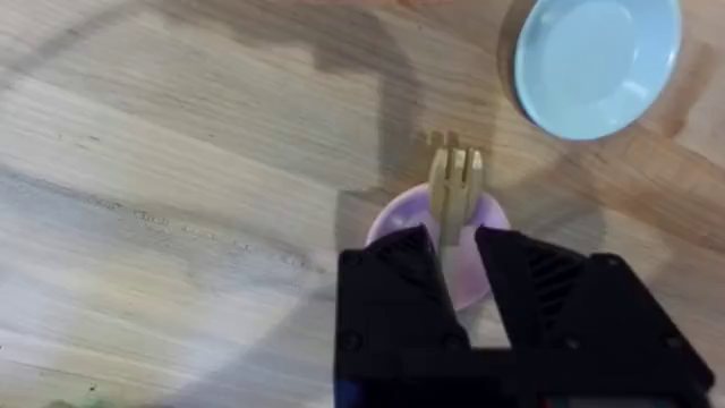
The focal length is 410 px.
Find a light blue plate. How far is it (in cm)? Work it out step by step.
Location: (597, 47)
Endpoints: (514, 69), (672, 69)
Size in the image = 672 − 514 = 158 px
True size ≈ 7.9 cm
Distance = focal length × true size ÷ size in the image = 410 × 7.9 ÷ 158 = 20.5 cm
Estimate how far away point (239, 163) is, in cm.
20.4
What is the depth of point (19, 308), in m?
0.22
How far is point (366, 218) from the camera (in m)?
0.22
